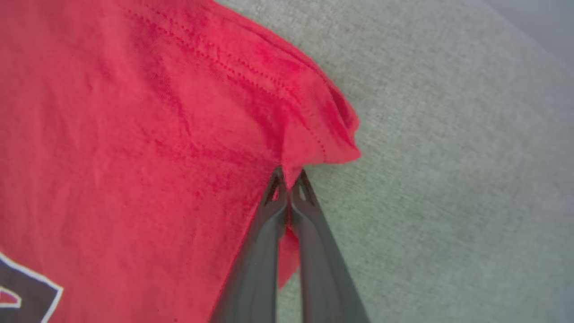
- the point at (x=527, y=173) range from camera: 12 cm
- the point at (x=401, y=231) range from camera: 12 cm
- the point at (x=494, y=163) distance to camera: 11 cm
- the point at (x=237, y=81) camera range: 10 cm
